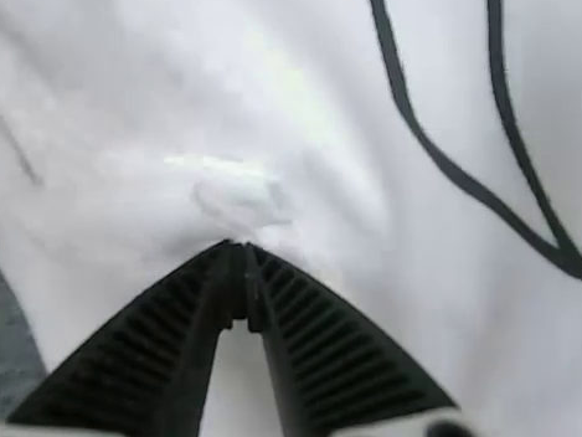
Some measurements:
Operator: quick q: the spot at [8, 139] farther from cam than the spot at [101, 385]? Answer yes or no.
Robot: Yes.
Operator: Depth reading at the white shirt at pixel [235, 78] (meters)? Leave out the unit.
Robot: 0.109
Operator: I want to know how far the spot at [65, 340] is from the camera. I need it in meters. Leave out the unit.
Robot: 0.137
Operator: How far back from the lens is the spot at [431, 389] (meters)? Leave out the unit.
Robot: 0.089
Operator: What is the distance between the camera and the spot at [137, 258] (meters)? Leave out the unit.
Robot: 0.125
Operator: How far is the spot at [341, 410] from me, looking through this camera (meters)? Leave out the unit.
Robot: 0.086
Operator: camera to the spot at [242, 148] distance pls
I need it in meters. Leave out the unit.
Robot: 0.116
